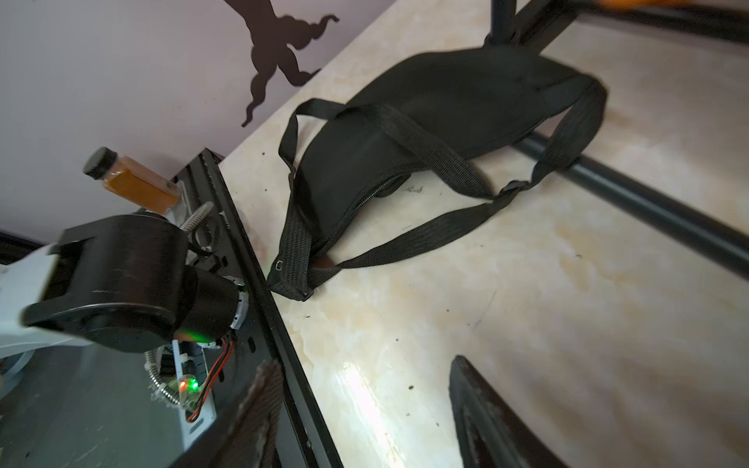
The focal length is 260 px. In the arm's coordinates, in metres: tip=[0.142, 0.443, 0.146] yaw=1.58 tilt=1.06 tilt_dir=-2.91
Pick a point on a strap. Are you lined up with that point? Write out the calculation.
Strap: at (578, 127)
Going straight down, the gripper lands at: (431, 388)
Gap right in the picture ~ 0.133 m
Gap up in the picture ~ 0.149 m
Picture right, in the arm's axes = (cos(yaw), sin(yaw)) = (cos(1.58), sin(1.58)) = (-0.009, 1.000)
Picture up, in the arm's axes = (-sin(yaw), cos(yaw)) = (-1.000, -0.009)
Move = gap right * picture right + gap up * picture up = 0.133 * (-0.009, 1.000) + 0.149 * (-1.000, -0.009) = (-0.150, 0.132) m
Target = tip + move = (0.142, 0.443) + (-0.150, 0.132) = (-0.008, 0.575) m
Distance to move = sqrt((-0.150)**2 + 0.132**2) = 0.200 m
Lined up (within 0.02 m)? 0.200 >= 0.02, so no
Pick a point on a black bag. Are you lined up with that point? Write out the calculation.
Black bag: at (451, 106)
Going straight down, the gripper lands at: (431, 388)
Gap right in the picture ~ 0.055 m
Gap up in the picture ~ 0.212 m
Picture right, in the arm's axes = (cos(yaw), sin(yaw)) = (cos(1.58), sin(1.58)) = (-0.009, 1.000)
Picture up, in the arm's axes = (-sin(yaw), cos(yaw)) = (-1.000, -0.009)
Move = gap right * picture right + gap up * picture up = 0.055 * (-0.009, 1.000) + 0.212 * (-1.000, -0.009) = (-0.212, 0.053) m
Target = tip + move = (0.142, 0.443) + (-0.212, 0.053) = (-0.070, 0.496) m
Distance to move = sqrt((-0.212)**2 + 0.053**2) = 0.219 m
Lined up (within 0.02 m)? 0.219 >= 0.02, so no
